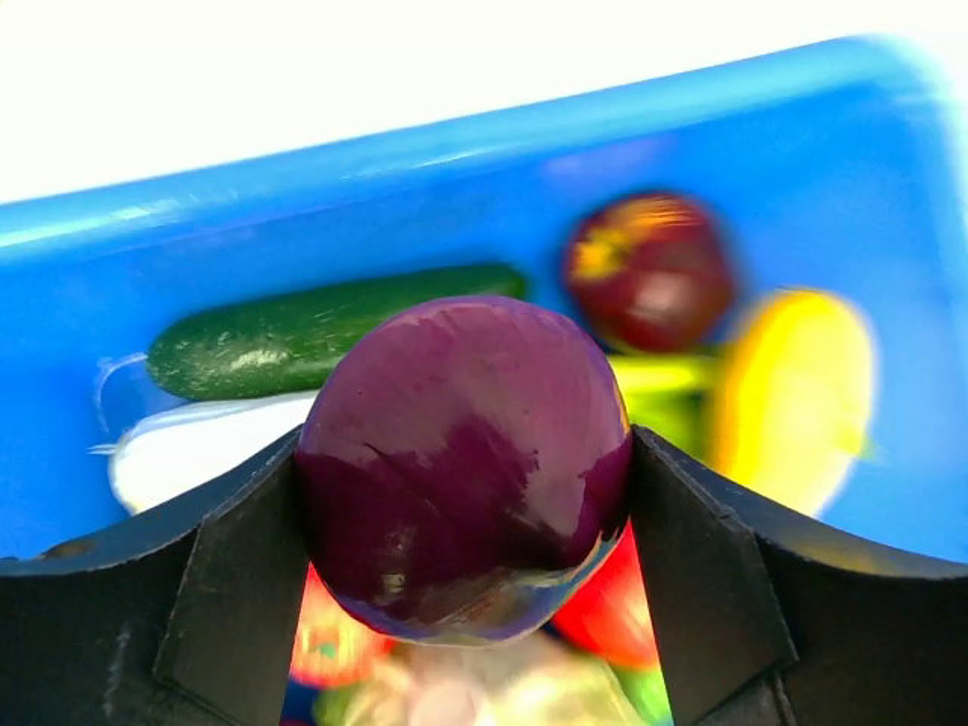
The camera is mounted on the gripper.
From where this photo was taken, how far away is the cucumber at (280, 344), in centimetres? Approximately 24.7 centimetres
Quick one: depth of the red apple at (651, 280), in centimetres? Approximately 25.2 centimetres
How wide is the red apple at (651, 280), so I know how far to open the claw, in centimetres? Approximately 7.1 centimetres
